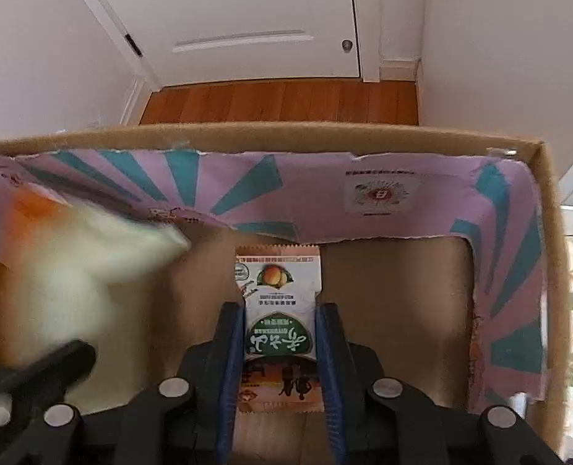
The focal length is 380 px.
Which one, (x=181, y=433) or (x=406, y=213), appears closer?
(x=181, y=433)

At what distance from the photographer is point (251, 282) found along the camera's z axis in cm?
12.8

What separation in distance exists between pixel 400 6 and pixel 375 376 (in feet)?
3.513

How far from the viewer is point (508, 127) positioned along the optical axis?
301 mm

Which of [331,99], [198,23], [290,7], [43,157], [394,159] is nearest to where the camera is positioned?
[394,159]

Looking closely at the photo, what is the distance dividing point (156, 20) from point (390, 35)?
2.390 feet

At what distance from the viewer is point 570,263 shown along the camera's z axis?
0.183m

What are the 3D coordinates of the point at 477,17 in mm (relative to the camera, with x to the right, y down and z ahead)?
(239, -263, 372)

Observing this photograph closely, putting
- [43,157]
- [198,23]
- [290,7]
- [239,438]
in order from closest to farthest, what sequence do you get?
[43,157], [239,438], [290,7], [198,23]

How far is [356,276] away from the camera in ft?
0.658

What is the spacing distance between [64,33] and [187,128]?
3.647 ft

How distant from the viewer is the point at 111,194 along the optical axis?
19.8 cm

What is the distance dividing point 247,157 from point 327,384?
0.278 feet

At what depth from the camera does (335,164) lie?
133mm

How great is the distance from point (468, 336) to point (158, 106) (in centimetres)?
138.0

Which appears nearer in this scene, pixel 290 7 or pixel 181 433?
pixel 181 433

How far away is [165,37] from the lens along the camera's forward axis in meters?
1.090

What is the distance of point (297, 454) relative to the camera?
178mm

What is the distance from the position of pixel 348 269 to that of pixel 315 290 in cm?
7.7

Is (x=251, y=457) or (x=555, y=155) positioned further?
(x=555, y=155)

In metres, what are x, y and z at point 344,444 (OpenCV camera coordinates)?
(0.012, 0.042, 0.067)

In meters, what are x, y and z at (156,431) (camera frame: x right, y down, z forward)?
(-0.024, 0.038, 0.063)

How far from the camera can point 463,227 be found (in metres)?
0.174
